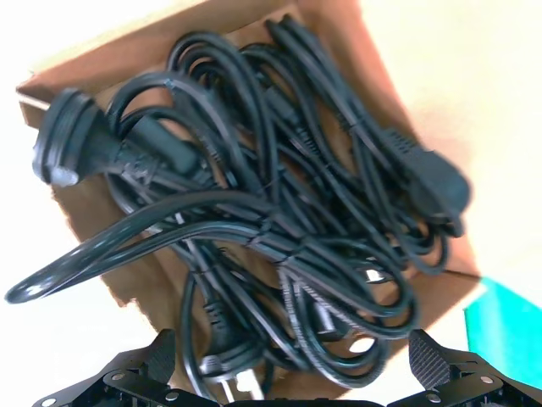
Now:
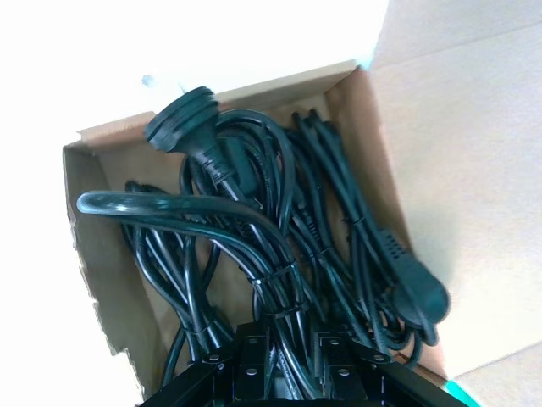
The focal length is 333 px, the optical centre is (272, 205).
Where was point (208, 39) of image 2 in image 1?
out of view
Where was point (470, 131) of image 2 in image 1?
out of view
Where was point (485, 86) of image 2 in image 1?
out of view
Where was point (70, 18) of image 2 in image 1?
out of view
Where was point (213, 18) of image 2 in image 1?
out of view
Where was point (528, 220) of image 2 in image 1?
out of view
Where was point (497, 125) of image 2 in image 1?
out of view
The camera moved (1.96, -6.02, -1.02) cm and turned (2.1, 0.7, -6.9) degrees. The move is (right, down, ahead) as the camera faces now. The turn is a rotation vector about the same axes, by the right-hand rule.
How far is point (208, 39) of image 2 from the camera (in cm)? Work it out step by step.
Match in image 1: out of view, so can't triangulate
Depth by eye ≈ 24.0 cm
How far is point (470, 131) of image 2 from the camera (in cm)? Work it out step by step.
Match in image 1: out of view, so can't triangulate
Depth by eye ≈ 22.9 cm
